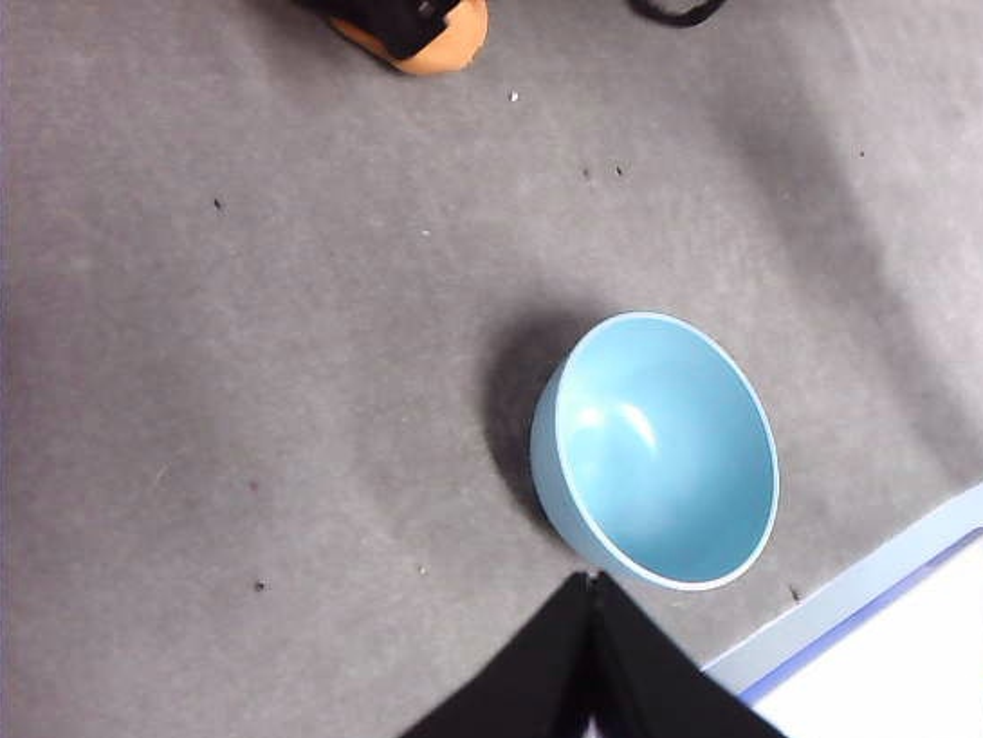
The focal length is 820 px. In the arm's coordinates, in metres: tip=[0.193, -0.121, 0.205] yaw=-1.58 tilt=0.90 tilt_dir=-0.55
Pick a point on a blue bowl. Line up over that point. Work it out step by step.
Blue bowl: pixel (653, 450)
Spot straight below the gripper: (275, 710)
Gap right in the picture ≈ 0.159 m
Gap up in the picture ≈ 0.121 m
Picture right, in the arm's axes = (cos(yaw), sin(yaw)) = (cos(-1.58), sin(-1.58)) = (-0.009, -1.000)
Picture up, in the arm's axes = (-sin(yaw), cos(yaw)) = (1.000, -0.009)
Move = gap right · picture right + gap up · picture up = 0.159 · (-0.009, -1.000) + 0.121 · (1.000, -0.009) = (0.120, -0.160) m
Goal = tip + move = (0.193, -0.121) + (0.120, -0.160) = (0.313, -0.281) m
Distance to move = √(0.120² + (-0.160)²) = 0.200 m
Lined up already (within 0.02 m)? 0.200 ≥ 0.02, so no
